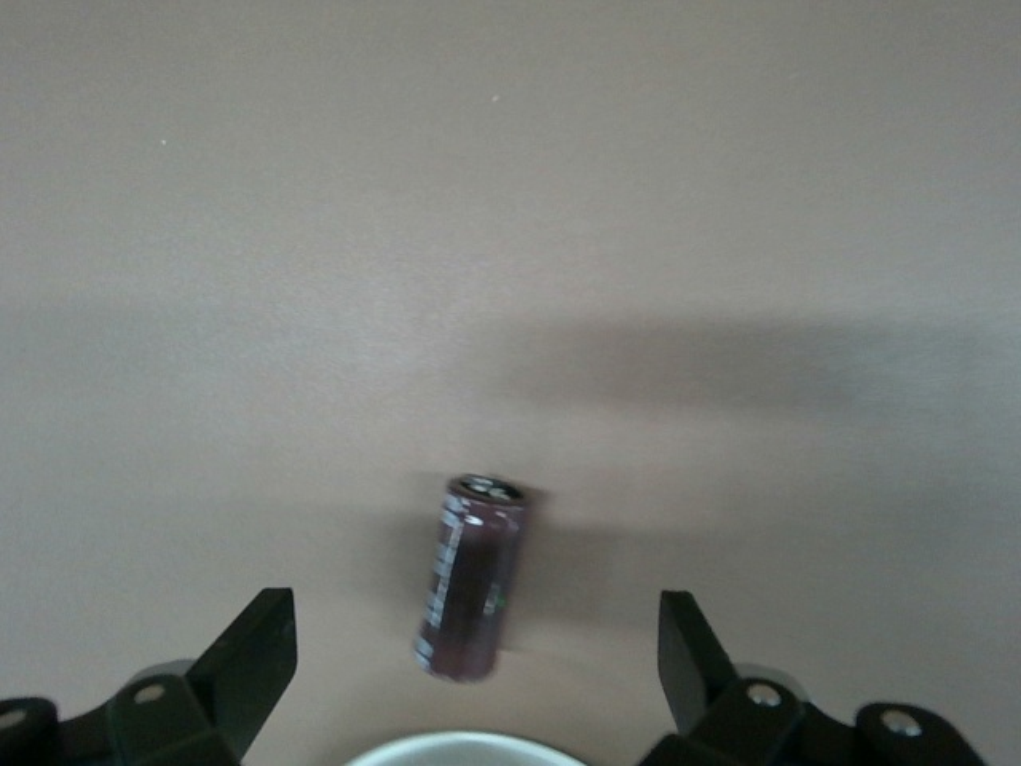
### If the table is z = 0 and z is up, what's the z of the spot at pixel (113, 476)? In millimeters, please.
0 mm

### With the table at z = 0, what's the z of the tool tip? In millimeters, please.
60 mm

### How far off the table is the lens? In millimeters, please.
218 mm

